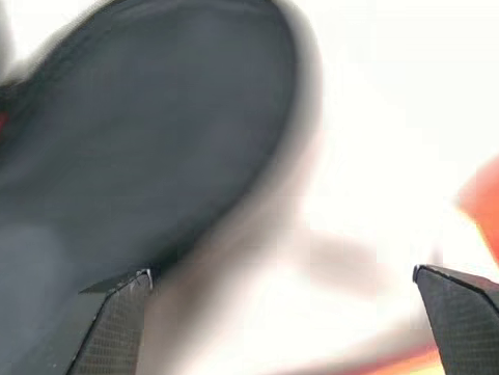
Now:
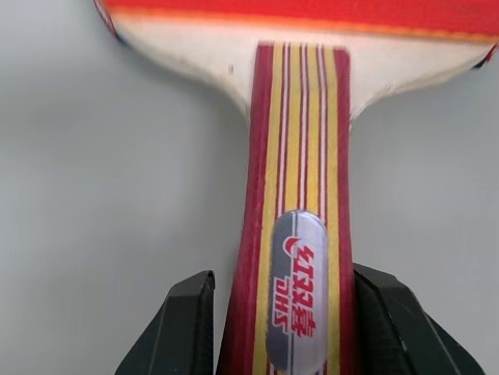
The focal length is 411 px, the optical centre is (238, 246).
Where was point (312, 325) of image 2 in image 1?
out of view
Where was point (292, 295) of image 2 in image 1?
moved
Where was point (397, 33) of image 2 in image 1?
out of view
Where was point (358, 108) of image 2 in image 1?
out of view
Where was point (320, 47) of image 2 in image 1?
out of view
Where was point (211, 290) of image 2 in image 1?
on the gripper
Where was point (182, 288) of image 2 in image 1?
on the gripper
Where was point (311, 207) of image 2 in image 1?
out of view
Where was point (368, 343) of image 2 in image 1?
on the gripper
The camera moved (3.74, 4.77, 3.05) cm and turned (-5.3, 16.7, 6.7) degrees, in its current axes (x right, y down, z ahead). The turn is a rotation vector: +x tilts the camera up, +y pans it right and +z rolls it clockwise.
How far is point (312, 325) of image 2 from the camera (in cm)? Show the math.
Match in image 1: out of view, so can't triangulate
Depth ≈ 7.8 cm
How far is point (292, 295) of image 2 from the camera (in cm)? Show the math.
Match in image 1: it moved, so can't triangulate
Depth ≈ 8.0 cm
